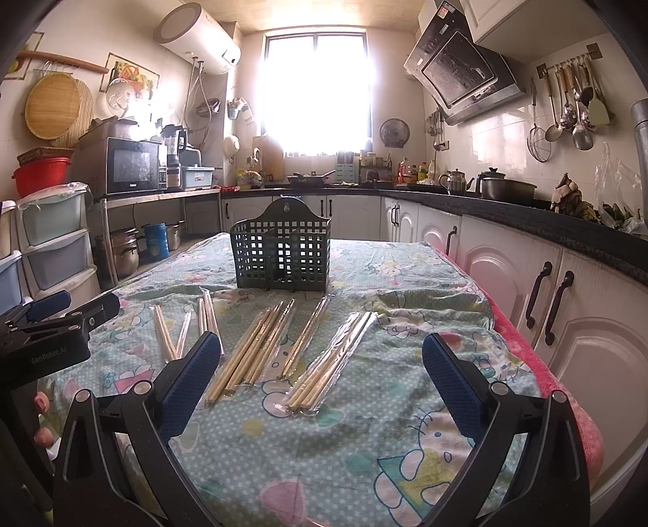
the surface at <160, 134> camera depth: 45 inches.
distance from camera to the surface at <506, 185>: 30 inches.
closer to camera (the surface at <212, 393> vs the surface at <323, 157>): The surface at <212, 393>.
viewer distance to the surface at <384, 386>: 9 inches.
which farther the surface at <135, 298> or the surface at <361, 162>: The surface at <361, 162>.
